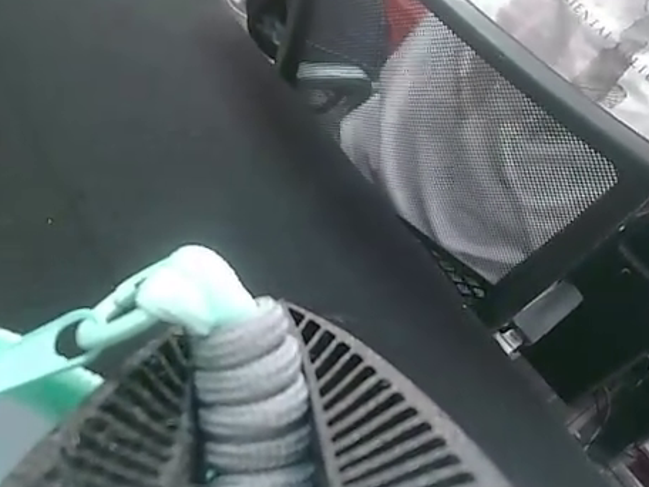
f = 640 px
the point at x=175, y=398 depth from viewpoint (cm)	10.8
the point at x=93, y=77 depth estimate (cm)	46.0
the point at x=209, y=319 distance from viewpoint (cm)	10.8
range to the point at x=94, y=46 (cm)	48.2
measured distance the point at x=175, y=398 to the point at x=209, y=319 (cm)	1.4
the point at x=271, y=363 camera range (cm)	10.9
